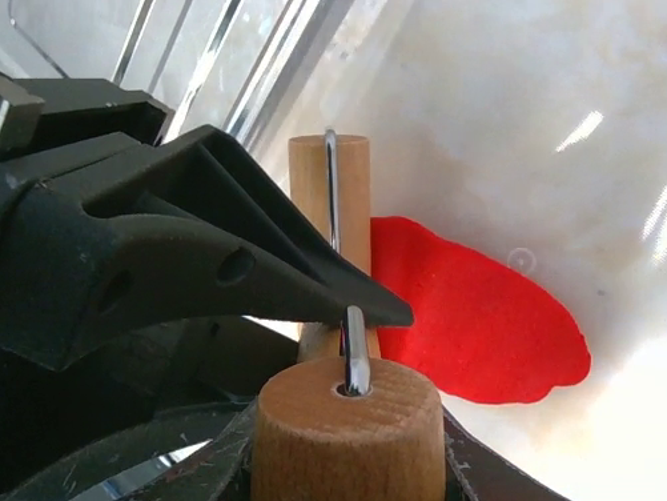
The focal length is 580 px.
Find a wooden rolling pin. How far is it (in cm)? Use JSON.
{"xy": [349, 448], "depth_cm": 7.9}
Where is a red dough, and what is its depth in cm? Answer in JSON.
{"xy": [494, 344], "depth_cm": 23.6}
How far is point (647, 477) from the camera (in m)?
0.239
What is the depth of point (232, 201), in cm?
14.1
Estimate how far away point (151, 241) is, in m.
0.080
